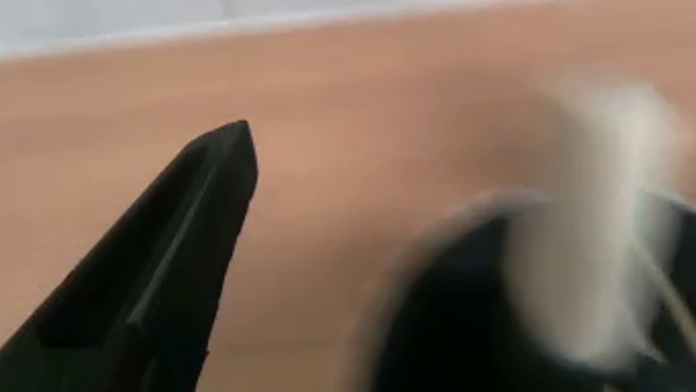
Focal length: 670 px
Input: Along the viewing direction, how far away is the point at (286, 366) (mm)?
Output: 392 mm.
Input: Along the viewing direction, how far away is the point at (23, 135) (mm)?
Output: 544 mm.
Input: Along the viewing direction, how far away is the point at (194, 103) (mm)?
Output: 561 mm.
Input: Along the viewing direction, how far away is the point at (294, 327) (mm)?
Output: 409 mm.
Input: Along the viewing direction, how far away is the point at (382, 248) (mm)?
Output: 445 mm.
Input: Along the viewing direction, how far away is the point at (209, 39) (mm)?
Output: 623 mm.
